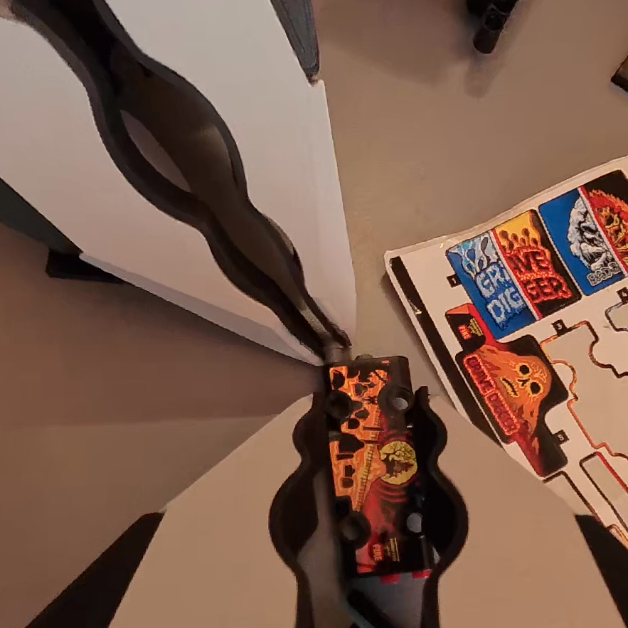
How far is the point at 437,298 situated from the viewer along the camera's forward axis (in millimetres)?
174

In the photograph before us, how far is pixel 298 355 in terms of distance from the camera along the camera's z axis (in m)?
0.156

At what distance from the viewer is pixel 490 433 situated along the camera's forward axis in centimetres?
15.6

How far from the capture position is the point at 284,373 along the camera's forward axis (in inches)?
6.46

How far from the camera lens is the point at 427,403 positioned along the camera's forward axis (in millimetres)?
123

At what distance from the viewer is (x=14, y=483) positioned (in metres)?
0.149

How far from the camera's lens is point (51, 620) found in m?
0.070
